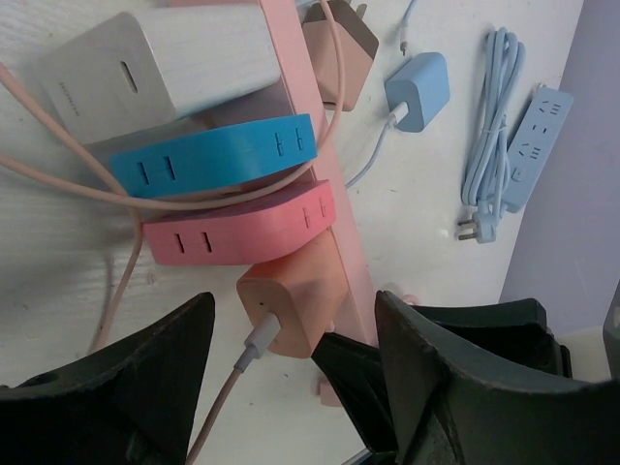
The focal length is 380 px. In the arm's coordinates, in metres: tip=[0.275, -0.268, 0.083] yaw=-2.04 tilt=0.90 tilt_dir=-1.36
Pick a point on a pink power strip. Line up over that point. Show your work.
Pink power strip: at (262, 230)
Going straight down, the gripper lands at: (295, 297)
Error right in the picture ≈ -0.019 m
Error up in the picture ≈ 0.033 m
Picture right, in the arm's axes = (cos(yaw), sin(yaw)) = (cos(-2.04), sin(-2.04)) = (-0.452, -0.892)
Picture up, in the arm's axes = (-sin(yaw), cos(yaw)) = (0.892, -0.452)
Move = error right × picture right + error up × picture up = -0.019 × (-0.452, -0.892) + 0.033 × (0.892, -0.452) = (0.038, 0.002) m
New position = tip + move = (0.275, -0.268) + (0.038, 0.002) = (0.313, -0.266) m
Length of the move = √(0.038² + 0.002²) = 0.038 m
Already lined up (within 0.02 m)? 0.038 ≥ 0.02, so no
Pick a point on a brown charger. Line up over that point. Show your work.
Brown charger: at (360, 44)
Going straight down, the gripper lands at: (295, 297)
Error right in the picture ≈ 0.090 m
Error up in the picture ≈ 0.105 m
Picture right, in the arm's axes = (cos(yaw), sin(yaw)) = (cos(-2.04), sin(-2.04)) = (-0.452, -0.892)
Picture up, in the arm's axes = (-sin(yaw), cos(yaw)) = (0.892, -0.452)
Move = error right × picture right + error up × picture up = 0.090 × (-0.452, -0.892) + 0.105 × (0.892, -0.452) = (0.053, -0.128) m
New position = tip + move = (0.275, -0.268) + (0.053, -0.128) = (0.328, -0.396) m
Length of the move = √(0.053² + (-0.128)²) = 0.139 m
Already lined up (within 0.02 m)? 0.139 ≥ 0.02, so no
